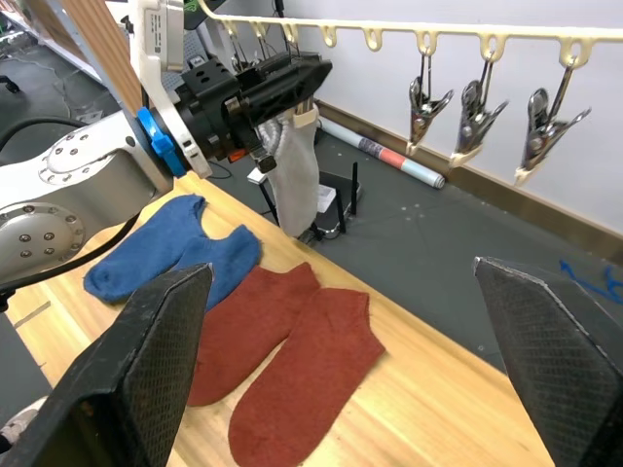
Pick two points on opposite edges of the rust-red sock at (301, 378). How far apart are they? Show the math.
Real size ~ 8.0 cm
Endpoints: (272, 359), (342, 406)
Apparent size = sqrt((342 - 272)**2 + (406 - 359)**2) = 84 px
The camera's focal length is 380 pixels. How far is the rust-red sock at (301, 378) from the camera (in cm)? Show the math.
Distance from the camera = focal length * real size / apparent size = 380 * 8.0 / 84 = 36.2 cm
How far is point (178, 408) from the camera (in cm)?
7.7
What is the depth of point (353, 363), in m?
0.36
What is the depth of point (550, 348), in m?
0.07
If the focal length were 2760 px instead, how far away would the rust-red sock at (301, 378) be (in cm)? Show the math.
Distance from the camera = focal length * real size / apparent size = 2760 * 8.0 / 84 = 262.9 cm
